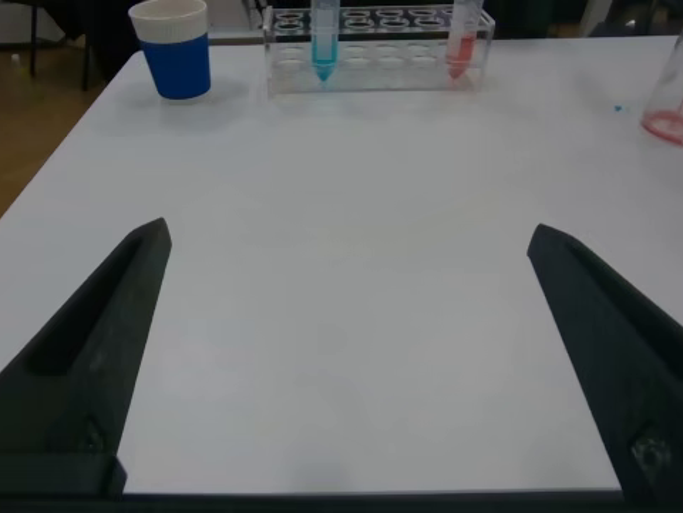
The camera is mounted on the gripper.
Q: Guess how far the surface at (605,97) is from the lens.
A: 51 centimetres
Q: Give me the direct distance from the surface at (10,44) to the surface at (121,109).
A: 298 centimetres
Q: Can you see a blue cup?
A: yes
